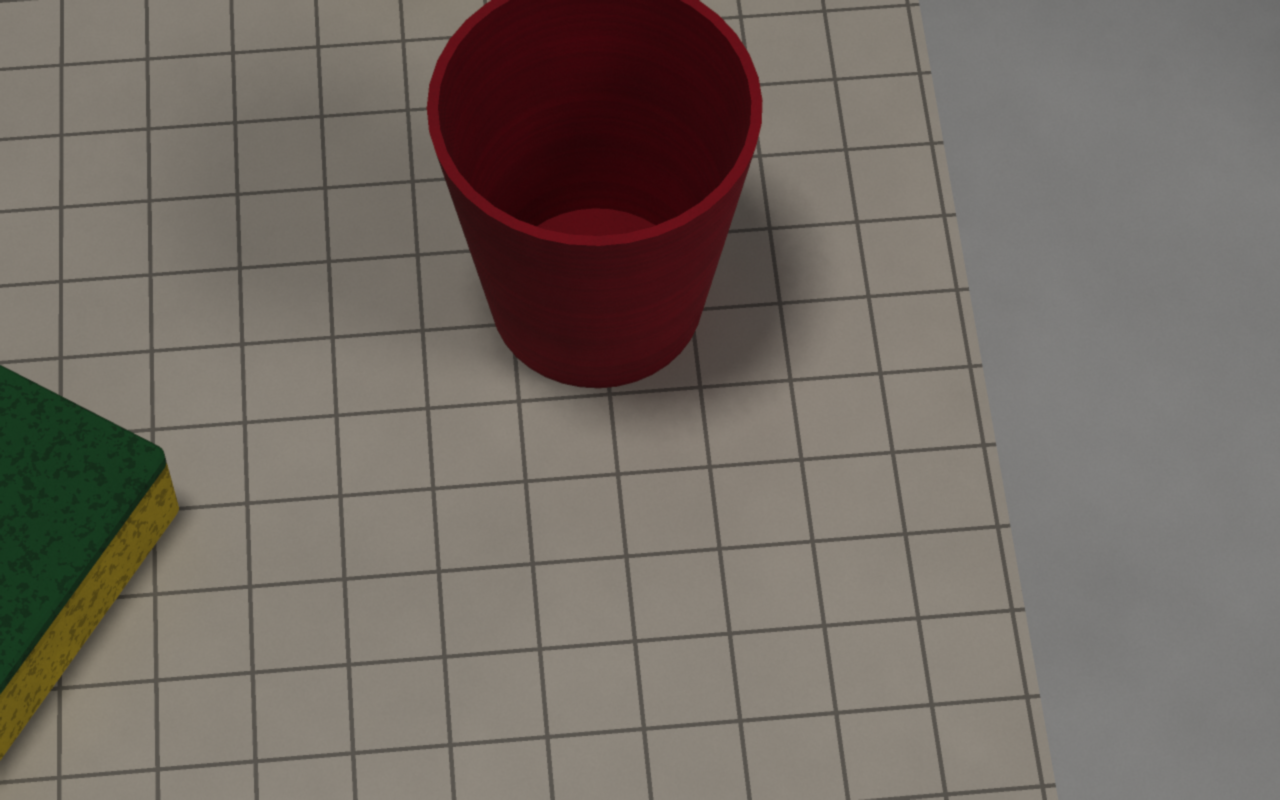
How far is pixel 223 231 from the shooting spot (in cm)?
87.9

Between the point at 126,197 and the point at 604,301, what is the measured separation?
0.562ft

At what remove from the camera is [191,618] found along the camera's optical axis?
0.82 meters

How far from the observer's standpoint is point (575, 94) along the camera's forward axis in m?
0.84

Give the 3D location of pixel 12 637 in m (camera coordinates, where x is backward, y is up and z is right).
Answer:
(-0.776, -0.062, -0.163)

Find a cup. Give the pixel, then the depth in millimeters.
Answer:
(595, 164), 864 millimeters

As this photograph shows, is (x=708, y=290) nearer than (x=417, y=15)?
Yes

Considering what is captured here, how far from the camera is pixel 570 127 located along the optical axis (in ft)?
2.79

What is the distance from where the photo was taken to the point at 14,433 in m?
0.81

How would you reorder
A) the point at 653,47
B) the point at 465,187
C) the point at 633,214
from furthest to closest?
the point at 633,214
the point at 653,47
the point at 465,187

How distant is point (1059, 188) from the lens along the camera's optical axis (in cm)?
89.0

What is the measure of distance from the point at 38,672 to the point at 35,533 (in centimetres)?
3.7

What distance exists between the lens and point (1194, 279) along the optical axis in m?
0.87

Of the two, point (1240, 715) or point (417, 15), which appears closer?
point (1240, 715)

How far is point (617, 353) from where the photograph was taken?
831mm

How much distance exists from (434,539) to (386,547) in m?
0.01

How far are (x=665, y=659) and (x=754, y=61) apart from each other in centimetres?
20.3

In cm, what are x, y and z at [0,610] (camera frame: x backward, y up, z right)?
(-78.0, -5.5, -16.7)
